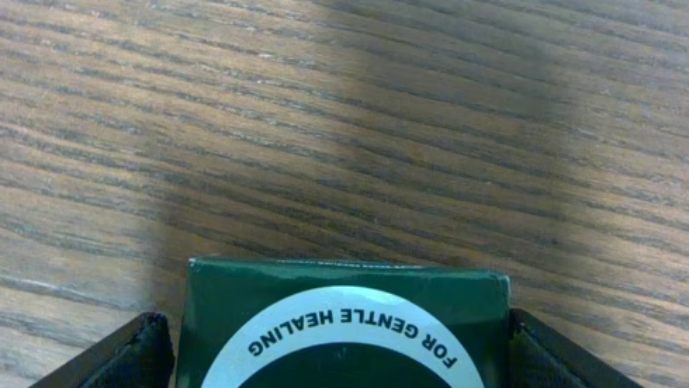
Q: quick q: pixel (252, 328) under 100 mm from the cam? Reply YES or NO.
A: YES.
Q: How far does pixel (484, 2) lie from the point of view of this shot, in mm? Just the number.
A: 128
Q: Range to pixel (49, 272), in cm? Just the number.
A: 10.9
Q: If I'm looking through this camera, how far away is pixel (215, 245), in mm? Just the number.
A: 113
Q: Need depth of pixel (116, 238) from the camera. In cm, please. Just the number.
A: 11.2
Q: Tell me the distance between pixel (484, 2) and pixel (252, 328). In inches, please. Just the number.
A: 4.2
